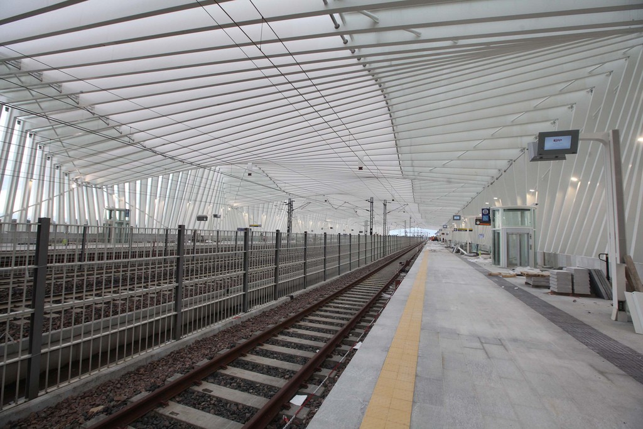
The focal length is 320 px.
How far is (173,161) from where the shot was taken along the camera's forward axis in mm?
29688

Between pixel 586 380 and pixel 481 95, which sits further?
pixel 481 95

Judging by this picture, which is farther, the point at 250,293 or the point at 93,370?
the point at 250,293

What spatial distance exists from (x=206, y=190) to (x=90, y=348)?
41.8 metres

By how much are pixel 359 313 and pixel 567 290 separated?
689cm

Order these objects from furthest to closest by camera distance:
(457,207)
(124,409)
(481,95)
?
(457,207), (481,95), (124,409)

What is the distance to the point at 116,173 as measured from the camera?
3012cm

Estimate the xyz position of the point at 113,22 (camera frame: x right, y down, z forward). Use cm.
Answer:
(-641, -591, 977)

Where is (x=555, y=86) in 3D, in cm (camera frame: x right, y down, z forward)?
(1197, -652, 1619)

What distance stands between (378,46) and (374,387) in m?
10.7

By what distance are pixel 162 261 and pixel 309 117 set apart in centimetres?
1600

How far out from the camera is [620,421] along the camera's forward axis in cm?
300

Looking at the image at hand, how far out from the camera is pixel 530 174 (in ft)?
72.5

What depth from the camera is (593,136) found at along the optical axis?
6.95 m

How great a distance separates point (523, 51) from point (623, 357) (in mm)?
11245

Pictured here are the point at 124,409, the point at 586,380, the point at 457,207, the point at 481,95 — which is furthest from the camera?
the point at 457,207

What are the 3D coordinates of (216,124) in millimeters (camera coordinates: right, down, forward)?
(-6971, -5993, 20969)

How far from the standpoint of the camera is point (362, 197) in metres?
56.0

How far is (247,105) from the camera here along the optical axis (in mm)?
17328

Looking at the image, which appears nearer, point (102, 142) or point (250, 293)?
point (250, 293)

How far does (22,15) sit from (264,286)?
11.1 metres

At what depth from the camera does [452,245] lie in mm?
51844

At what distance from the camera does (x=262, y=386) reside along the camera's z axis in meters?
4.08
